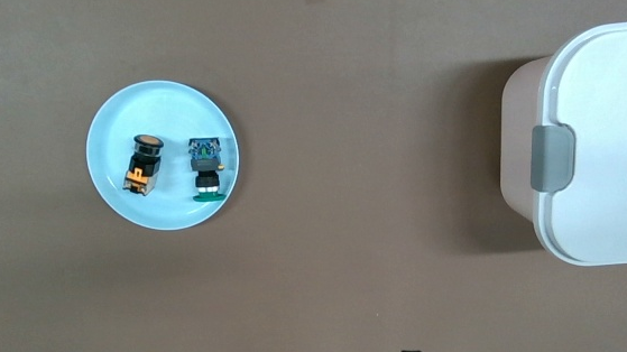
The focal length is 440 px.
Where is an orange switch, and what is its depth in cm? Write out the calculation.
Position in the image: (144, 161)
Edges: (136, 192), (151, 136)
Size in pixels = sqrt((151 - 136)^2 + (192 - 136)^2) = 58 px
Physical size ≈ 7.1 cm
Depth = focal length * physical size / size in pixels = 440 * 7.1 / 58 = 53.9 cm
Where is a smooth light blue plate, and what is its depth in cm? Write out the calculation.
Position in the image: (118, 124)
Edges: (86, 155), (239, 155)
Size in pixels = 239 - 86 = 153 px
Physical size ≈ 18.8 cm
Depth = focal length * physical size / size in pixels = 440 * 18.8 / 153 = 54.1 cm
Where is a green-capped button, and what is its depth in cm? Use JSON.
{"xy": [205, 166], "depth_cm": 52.5}
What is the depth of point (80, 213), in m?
0.56
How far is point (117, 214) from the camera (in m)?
0.57
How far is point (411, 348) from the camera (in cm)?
62.5
